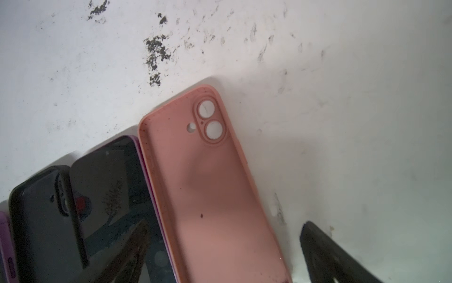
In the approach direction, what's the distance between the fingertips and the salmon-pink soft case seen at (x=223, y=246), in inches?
0.4 inches.
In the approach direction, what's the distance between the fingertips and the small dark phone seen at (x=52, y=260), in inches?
0.8 inches.
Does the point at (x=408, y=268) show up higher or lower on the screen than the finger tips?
In the photo, the point at (x=408, y=268) appears lower than the finger tips.
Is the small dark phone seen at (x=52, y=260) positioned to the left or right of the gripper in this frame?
My answer: left.
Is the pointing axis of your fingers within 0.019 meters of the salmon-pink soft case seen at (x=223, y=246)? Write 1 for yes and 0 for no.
0
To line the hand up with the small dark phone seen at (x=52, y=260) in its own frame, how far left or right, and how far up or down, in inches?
Move the gripper 6.0 inches to the left and 2.6 inches down.
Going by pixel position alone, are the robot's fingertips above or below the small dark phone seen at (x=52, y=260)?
The robot's fingertips appear above the small dark phone seen at (x=52, y=260) in the camera image.
